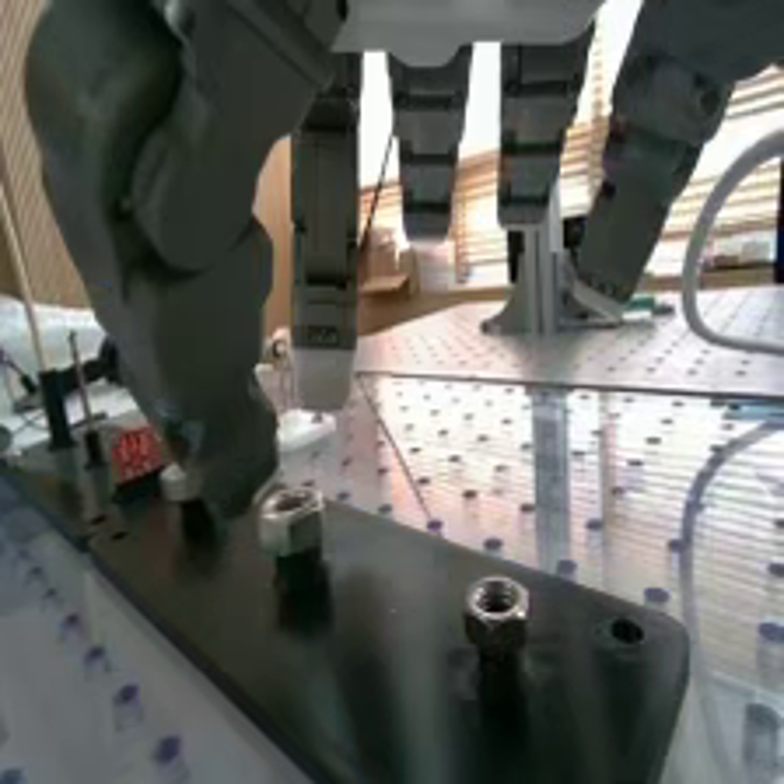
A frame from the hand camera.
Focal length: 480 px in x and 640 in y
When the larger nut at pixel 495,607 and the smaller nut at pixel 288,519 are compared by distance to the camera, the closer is the larger nut.
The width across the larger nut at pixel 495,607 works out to one centimetre.
